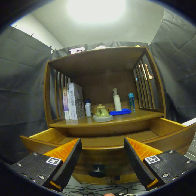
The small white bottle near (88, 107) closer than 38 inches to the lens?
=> Yes
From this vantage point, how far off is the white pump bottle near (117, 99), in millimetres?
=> Around 596 millimetres
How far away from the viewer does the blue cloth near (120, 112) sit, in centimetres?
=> Around 50.9 centimetres
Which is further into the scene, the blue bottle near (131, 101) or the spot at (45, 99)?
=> The blue bottle near (131, 101)
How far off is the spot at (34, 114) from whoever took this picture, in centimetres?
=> Around 79.5 centimetres
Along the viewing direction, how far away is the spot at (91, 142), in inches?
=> Around 14.3 inches
